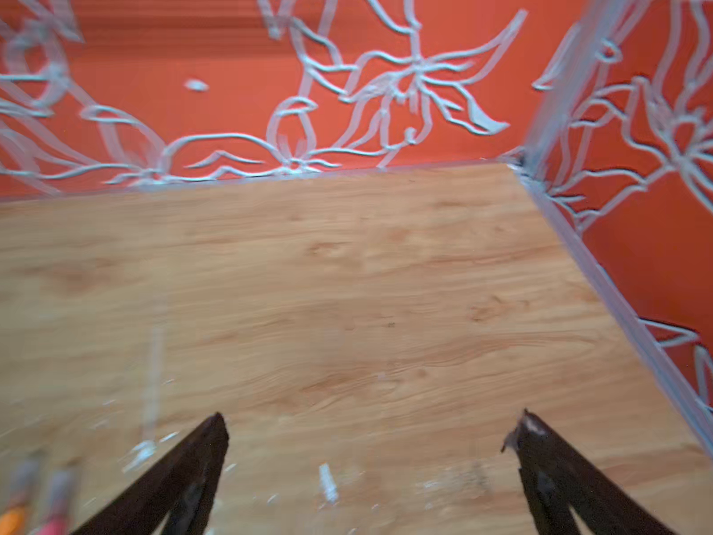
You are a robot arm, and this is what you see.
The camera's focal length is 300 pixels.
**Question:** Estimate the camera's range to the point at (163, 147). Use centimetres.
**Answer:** Approximately 48.6cm.

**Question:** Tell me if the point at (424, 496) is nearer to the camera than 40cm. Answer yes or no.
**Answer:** yes

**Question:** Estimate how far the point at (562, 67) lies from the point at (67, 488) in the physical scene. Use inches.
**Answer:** It comes to 31.0in.

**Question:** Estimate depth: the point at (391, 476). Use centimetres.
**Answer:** 27.9cm from the camera.

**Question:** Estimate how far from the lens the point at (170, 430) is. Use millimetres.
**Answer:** I'd estimate 304mm.

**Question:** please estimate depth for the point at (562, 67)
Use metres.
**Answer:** Roughly 0.466m.

